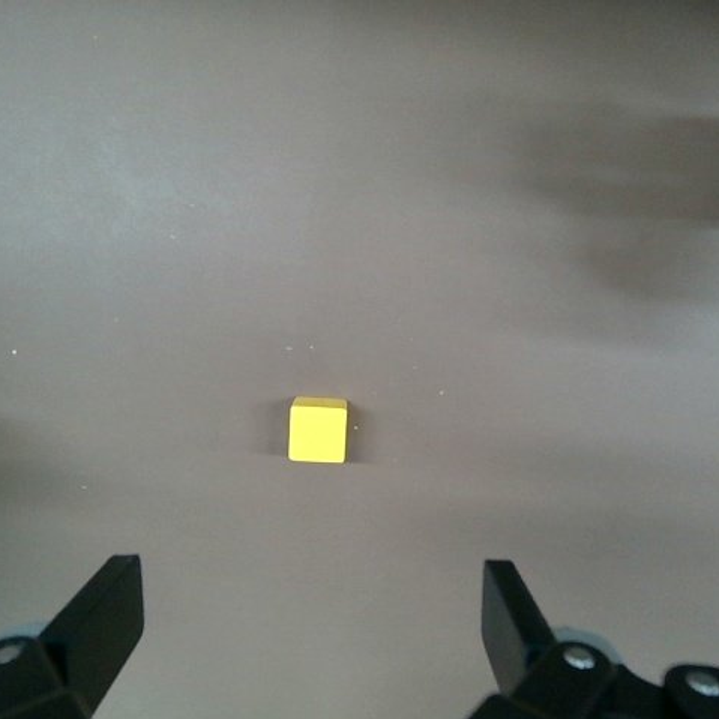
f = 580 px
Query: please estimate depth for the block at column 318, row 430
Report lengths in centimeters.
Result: ~51.4 centimeters
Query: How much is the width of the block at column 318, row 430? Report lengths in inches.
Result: ~2.0 inches
